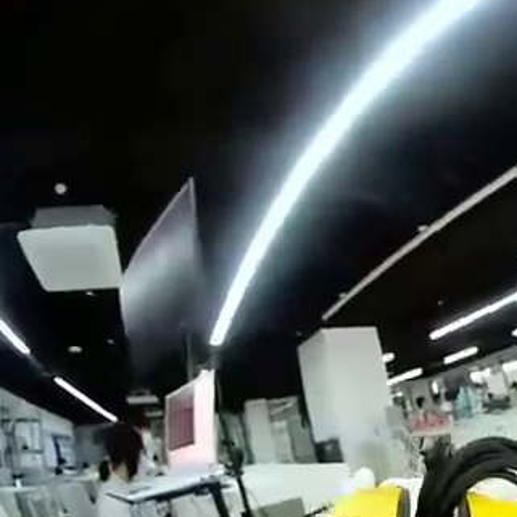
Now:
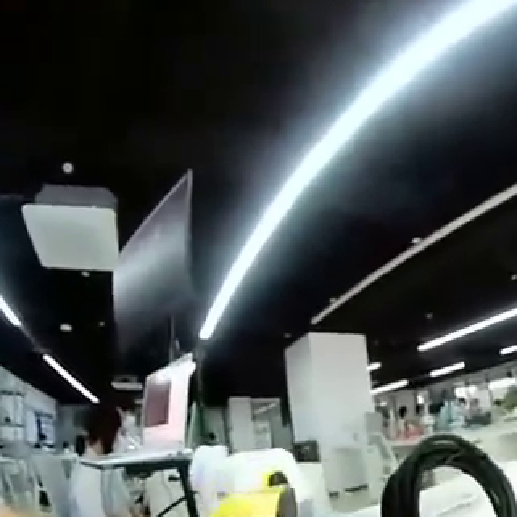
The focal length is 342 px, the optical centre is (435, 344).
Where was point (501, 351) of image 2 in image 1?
[513, 333]
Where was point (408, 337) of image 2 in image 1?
[420, 325]
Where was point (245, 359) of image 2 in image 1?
[259, 361]
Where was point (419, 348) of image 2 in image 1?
[431, 336]
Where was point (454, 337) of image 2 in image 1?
[466, 322]
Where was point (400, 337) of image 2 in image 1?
[412, 326]
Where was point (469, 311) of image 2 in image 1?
[479, 295]
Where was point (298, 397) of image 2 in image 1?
[315, 394]
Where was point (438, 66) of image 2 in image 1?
[433, 52]
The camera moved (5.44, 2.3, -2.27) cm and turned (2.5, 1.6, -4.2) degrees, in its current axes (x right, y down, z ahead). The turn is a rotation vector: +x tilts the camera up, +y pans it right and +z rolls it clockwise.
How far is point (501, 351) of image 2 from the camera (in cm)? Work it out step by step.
In image 1: (513, 333)
Lens distortion: small
Without the rotation = (513, 333) rotated by (-2.5, -1.6, 4.2) degrees = (503, 353)
Disparity in x = 503 − 501 = 2 px, too small to triangulate
Depth by eye ≈ 505.4 cm
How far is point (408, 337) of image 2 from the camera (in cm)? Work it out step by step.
In image 1: (420, 325)
Lens distortion: small
Without the rotation = (420, 325) rotated by (-2.5, -1.6, 4.2) degrees = (411, 339)
Disparity in x = 411 − 408 = 3 px, too small to triangulate
Depth by eye ≈ 538.3 cm
